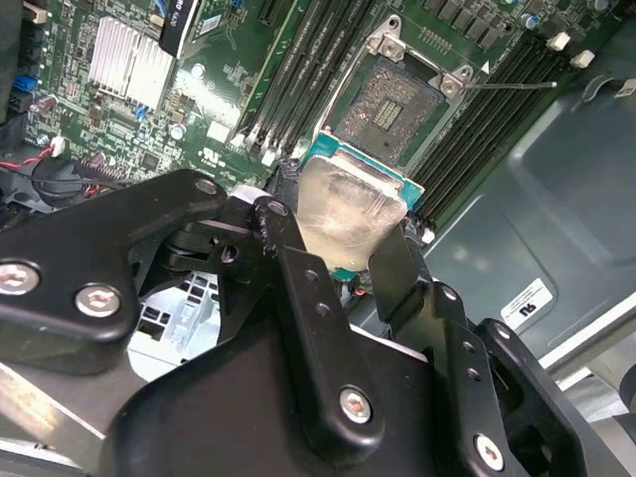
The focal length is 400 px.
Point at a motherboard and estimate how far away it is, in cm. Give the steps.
Position in the image: (224, 88)
Endpoints: (30, 110), (542, 110)
Apparent size = 542 - 30 = 512 px
Actual size ≈ 34.5 cm
Depth = focal length × actual size / apparent size = 400 × 34.5 / 512 = 27.0 cm
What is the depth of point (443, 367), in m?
0.086
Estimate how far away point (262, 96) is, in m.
0.251
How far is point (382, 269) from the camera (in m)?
0.146
